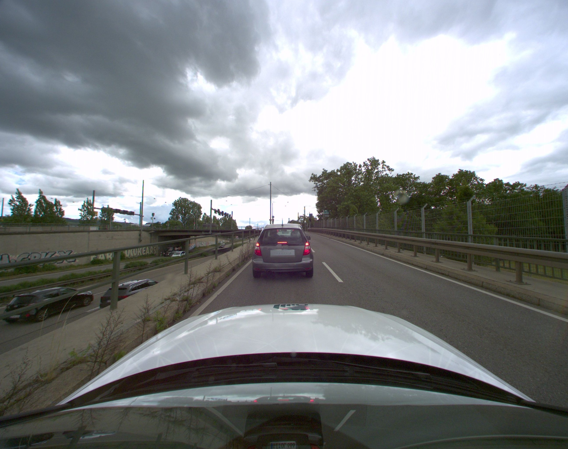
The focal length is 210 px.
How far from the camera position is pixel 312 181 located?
4403 cm

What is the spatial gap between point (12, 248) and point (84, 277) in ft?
53.7

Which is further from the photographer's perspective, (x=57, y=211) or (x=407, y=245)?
(x=57, y=211)

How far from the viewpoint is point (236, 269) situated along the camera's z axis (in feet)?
23.7

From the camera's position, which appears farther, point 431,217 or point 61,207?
point 61,207

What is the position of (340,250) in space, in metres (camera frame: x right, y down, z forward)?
(3.04, 1.56, 12.30)

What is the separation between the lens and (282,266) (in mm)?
5685

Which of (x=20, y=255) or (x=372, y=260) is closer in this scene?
(x=372, y=260)

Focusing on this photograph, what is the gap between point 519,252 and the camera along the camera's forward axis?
15.9 feet

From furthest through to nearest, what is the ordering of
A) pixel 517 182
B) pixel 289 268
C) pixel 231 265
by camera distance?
1. pixel 517 182
2. pixel 231 265
3. pixel 289 268

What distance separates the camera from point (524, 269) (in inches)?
215

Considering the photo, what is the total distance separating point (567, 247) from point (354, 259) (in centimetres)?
563

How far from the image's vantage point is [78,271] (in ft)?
98.9

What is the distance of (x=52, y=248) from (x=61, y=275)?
7361 mm

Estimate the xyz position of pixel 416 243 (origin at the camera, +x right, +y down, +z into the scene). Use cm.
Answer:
(523, 82, 864)

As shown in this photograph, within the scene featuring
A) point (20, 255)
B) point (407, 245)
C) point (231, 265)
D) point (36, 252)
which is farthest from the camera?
point (36, 252)

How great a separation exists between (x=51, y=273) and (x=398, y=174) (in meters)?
72.0

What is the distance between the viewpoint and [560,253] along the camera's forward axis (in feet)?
15.9

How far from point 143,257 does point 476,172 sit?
282 feet

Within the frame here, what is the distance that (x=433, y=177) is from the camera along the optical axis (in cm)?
6332

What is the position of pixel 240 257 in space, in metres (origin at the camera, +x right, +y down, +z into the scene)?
(-1.82, 1.32, 8.18)

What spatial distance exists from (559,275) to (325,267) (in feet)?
18.0

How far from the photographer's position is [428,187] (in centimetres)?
5545
